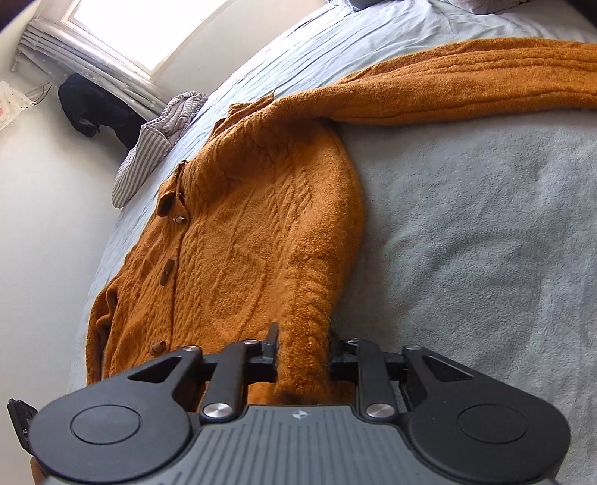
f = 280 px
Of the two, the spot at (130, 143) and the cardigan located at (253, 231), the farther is the spot at (130, 143).
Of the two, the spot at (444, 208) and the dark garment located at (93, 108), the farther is the dark garment located at (93, 108).
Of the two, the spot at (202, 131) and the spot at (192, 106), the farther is the spot at (192, 106).
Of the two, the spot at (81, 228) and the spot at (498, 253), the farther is the spot at (81, 228).
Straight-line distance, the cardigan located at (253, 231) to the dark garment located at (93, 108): 96.1 inches.
